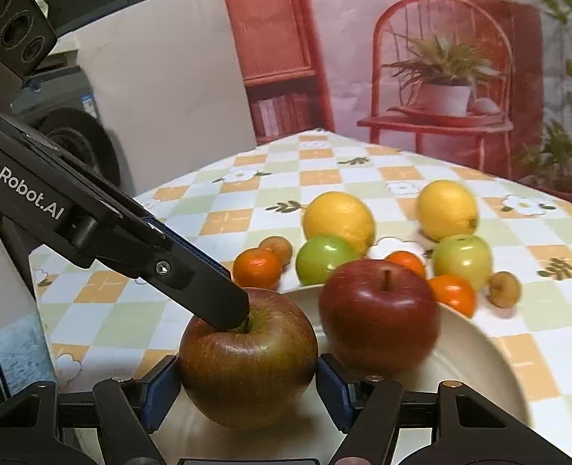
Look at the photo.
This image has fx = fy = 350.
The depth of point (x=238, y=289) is 0.128 m.
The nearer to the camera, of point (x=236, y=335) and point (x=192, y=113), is point (x=236, y=335).
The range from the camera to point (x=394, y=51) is 0.811 m.
